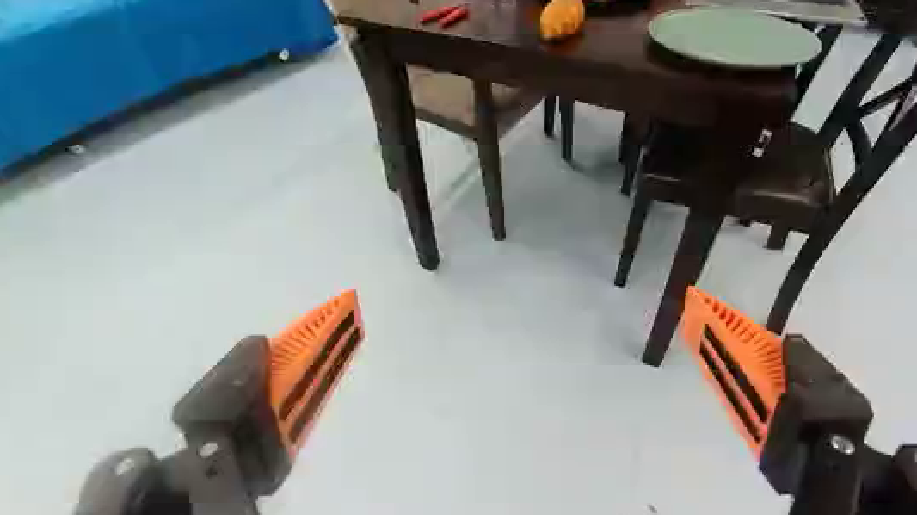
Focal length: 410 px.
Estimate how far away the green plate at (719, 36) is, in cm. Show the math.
Real size ~ 24.5 cm
Edges: (648, 30), (820, 46)
Size in pixels = sqrt((820 - 648)**2 + (46 - 30)**2) = 173 px
Distance from the camera = focal length * real size / size in pixels = 410 * 24.5 / 173 = 58.1 cm
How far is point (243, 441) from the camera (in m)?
0.111
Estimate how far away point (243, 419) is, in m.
0.108
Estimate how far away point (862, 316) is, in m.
1.025
